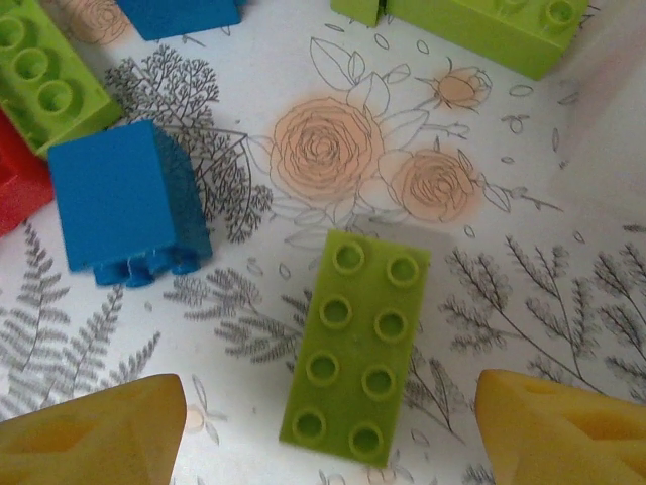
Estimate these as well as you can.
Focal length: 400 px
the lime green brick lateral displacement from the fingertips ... Right 0.8 cm.
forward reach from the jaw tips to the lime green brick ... 2.0 cm.
